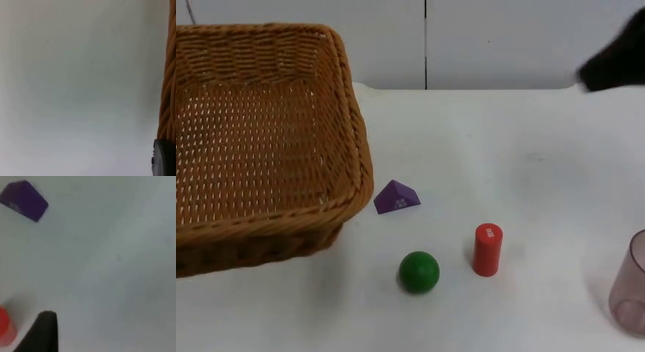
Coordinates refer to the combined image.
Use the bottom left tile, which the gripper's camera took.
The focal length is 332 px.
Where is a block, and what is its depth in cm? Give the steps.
Position in the image: (23, 201)
Opposite edges: (5, 187), (45, 209)
Size in the image = sqrt((45 - 5)^2 + (209 - 187)^2) = 46 px
Actual size: about 5.6 cm
Distance from the camera = focal length * actual size / size in the image = 332 * 5.6 / 46 = 40.4 cm
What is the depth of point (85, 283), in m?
0.365
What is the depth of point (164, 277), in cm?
37.6
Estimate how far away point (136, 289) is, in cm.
36.7
